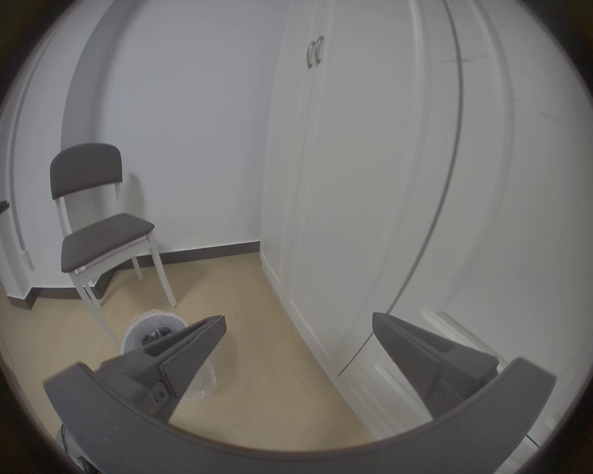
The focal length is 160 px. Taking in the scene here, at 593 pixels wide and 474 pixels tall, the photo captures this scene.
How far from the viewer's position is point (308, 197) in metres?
0.463

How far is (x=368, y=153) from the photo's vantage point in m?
0.267

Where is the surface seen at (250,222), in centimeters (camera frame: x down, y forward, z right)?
(-11.4, 109.8, -32.7)

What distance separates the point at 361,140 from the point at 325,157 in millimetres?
119

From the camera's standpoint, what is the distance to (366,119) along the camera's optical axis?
251 mm

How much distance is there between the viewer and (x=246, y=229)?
43.80 inches

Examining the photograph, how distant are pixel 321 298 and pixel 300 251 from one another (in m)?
0.167

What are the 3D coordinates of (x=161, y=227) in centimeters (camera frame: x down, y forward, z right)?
(-6.7, 81.4, -84.5)

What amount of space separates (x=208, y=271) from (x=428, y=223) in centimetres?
110.5

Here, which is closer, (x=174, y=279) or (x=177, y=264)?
(x=174, y=279)

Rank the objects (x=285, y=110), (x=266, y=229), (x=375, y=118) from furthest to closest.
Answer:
1. (x=266, y=229)
2. (x=285, y=110)
3. (x=375, y=118)

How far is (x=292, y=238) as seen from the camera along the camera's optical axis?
1.894 feet

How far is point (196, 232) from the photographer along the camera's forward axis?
94.2 centimetres

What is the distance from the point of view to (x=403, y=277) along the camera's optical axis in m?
0.235

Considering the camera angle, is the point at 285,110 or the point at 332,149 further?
the point at 285,110

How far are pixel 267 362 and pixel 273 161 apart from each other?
33.11 inches

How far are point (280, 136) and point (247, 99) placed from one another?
478mm

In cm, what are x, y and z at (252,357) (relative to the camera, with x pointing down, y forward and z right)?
(47.2, 53.2, -17.6)

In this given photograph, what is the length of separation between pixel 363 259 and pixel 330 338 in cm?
29.3

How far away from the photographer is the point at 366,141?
264 millimetres

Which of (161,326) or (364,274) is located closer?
(364,274)

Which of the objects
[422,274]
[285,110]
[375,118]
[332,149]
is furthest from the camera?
[285,110]

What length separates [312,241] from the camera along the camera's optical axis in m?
0.469
